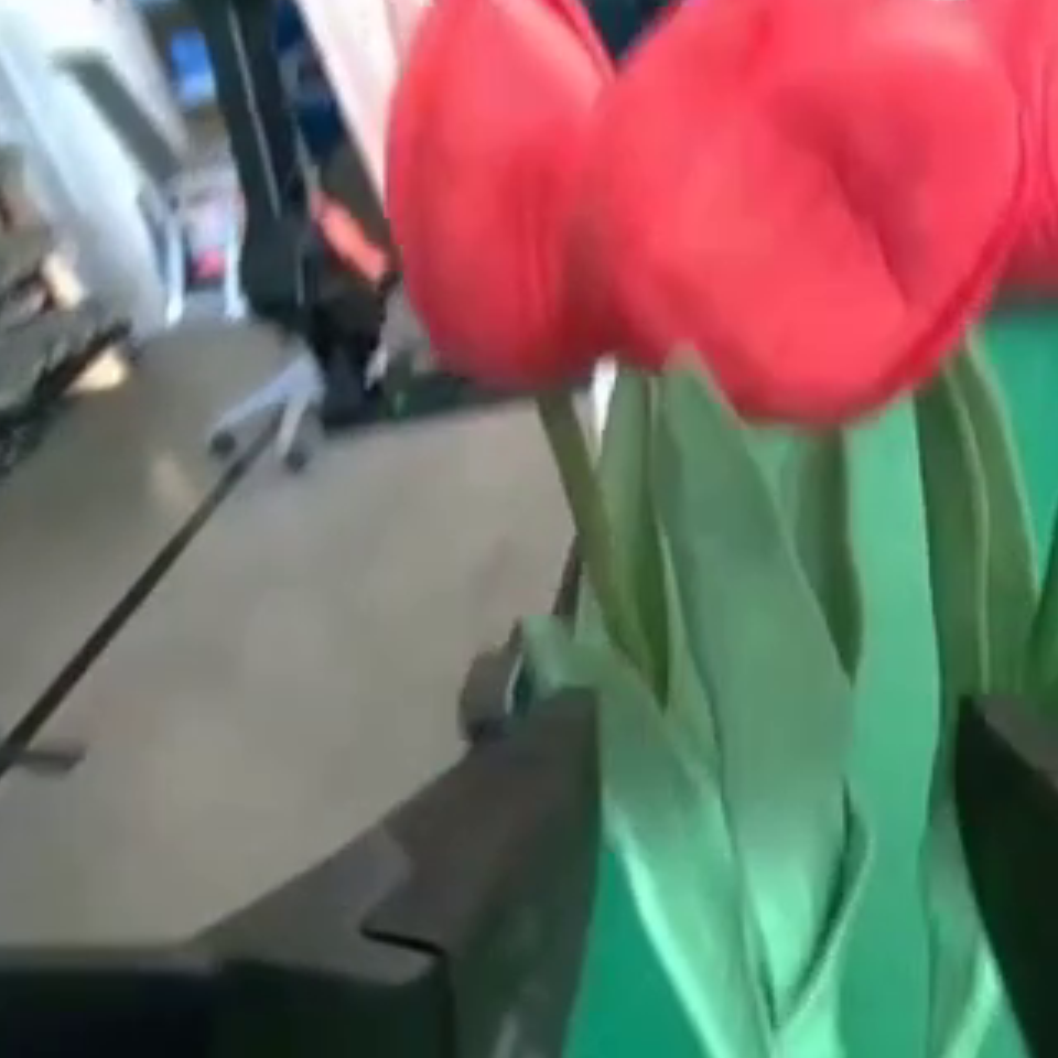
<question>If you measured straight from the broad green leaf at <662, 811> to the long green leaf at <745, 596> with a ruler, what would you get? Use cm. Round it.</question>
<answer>3 centimetres</answer>
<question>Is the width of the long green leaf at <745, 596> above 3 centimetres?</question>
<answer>nope</answer>
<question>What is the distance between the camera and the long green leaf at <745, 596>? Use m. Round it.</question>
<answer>0.12 metres</answer>
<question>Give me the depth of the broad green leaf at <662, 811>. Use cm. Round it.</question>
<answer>13 centimetres</answer>
